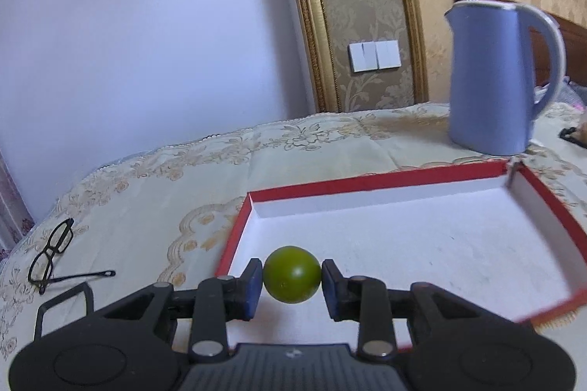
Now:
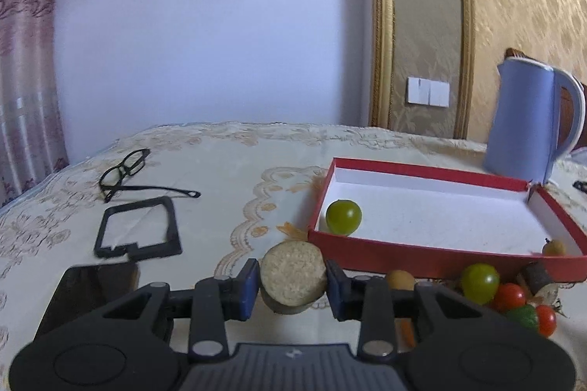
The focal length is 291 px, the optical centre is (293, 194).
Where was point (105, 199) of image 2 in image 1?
[40, 292]
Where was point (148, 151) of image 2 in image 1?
[72, 220]
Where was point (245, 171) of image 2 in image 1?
[163, 223]
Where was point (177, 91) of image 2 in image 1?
[111, 122]
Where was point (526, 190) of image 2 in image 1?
[506, 172]
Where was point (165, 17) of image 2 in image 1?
[80, 51]
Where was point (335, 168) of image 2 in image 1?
[253, 204]
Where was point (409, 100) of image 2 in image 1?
[356, 69]
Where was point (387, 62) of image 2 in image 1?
[321, 34]
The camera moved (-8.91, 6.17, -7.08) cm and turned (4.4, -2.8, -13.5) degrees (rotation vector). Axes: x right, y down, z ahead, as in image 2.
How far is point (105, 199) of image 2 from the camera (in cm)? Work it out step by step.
Match in image 1: (40, 292)
Lens distortion: too large to triangulate
Depth by eye ≈ 33.6 cm
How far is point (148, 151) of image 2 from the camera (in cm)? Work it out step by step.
Match in image 1: (72, 220)
Lens distortion: too large to triangulate
Depth by eye ≈ 44.2 cm
